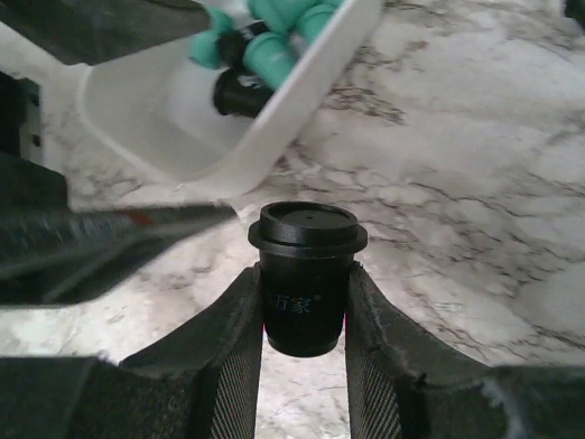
Is the basket seen at x=327, y=84 further away from the camera than pixel x=562, y=124? True or false? -> True.
Quick one: depth of the black capsule seen at x=304, y=269? -> 0.123 metres.
Which of these is closer to the viewer: pixel x=313, y=395 or pixel x=174, y=143? -> Pixel x=313, y=395.
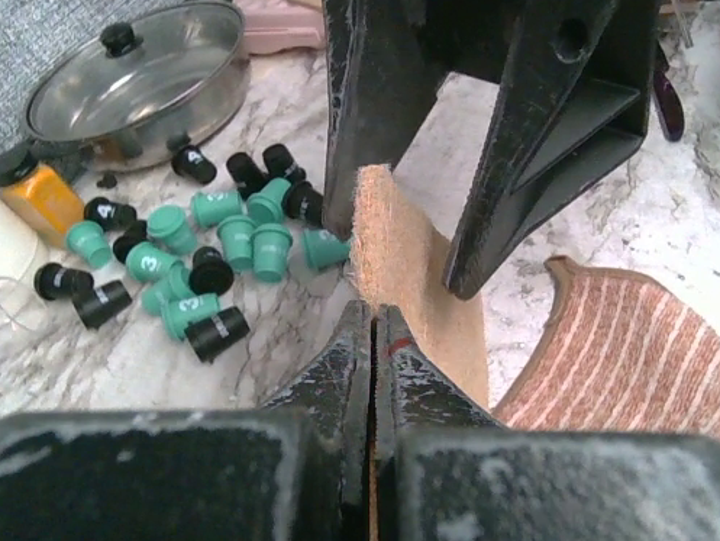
Is the thin cork square seen at x=407, y=274 further away from the camera than pixel x=89, y=490? True or false? -> True.
Quick one: depth of pixel x=684, y=38? -> 0.529 metres.
Which of these is closer to the viewer: pixel x=206, y=87 or pixel x=38, y=22? -> Pixel x=206, y=87.
